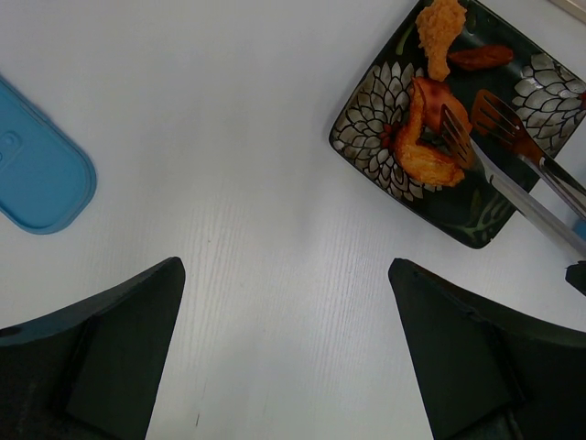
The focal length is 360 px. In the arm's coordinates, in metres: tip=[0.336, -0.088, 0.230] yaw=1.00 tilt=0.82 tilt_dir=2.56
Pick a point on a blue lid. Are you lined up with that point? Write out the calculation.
Blue lid: at (48, 176)
Spot straight below the gripper: (289, 233)
Error right in the image ≈ -0.245 m
Error up in the image ≈ 0.056 m
Image right, in the arm's axes = (cos(yaw), sin(yaw)) = (cos(1.00), sin(1.00)) = (0.540, 0.841)
Image up, in the arm's axes = (-sin(yaw), cos(yaw)) = (-0.841, 0.540)
Move = error right × image right + error up × image up = -0.245 × (0.540, 0.841) + 0.056 × (-0.841, 0.540) = (-0.179, -0.176) m
Goal = tip + move = (0.336, -0.088) + (-0.179, -0.176) = (0.157, -0.264) m
Distance to move = √((-0.179)² + (-0.176)²) = 0.251 m
Lined up (within 0.02 m)? 0.251 ≥ 0.02, so no
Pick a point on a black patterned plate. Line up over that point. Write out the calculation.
Black patterned plate: at (546, 93)
Spot straight below the gripper: (289, 233)
Error right in the image ≈ 0.248 m
Error up in the image ≈ 0.141 m
Image right, in the arm's axes = (cos(yaw), sin(yaw)) = (cos(1.00), sin(1.00)) = (0.540, 0.841)
Image up, in the arm's axes = (-sin(yaw), cos(yaw)) = (-0.841, 0.540)
Move = error right × image right + error up × image up = 0.248 × (0.540, 0.841) + 0.141 × (-0.841, 0.540) = (0.015, 0.285) m
Goal = tip + move = (0.336, -0.088) + (0.015, 0.285) = (0.351, 0.197) m
Distance to move = √(0.015² + 0.285²) = 0.285 m
Lined up before the move (within 0.02 m)? 0.285 ≥ 0.02, so no
